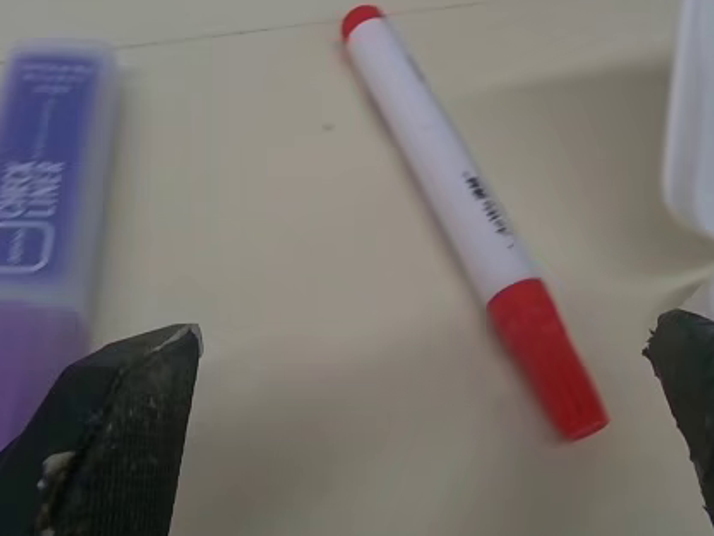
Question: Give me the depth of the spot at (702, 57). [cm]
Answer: 14.2

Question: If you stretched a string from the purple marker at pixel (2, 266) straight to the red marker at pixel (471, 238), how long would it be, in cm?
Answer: 9.7

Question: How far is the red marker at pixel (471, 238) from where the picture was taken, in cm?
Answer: 15.4

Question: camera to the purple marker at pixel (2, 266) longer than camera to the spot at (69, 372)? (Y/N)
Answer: Y

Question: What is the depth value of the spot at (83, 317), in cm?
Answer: 13.3

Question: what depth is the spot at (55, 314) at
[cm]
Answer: 12.6

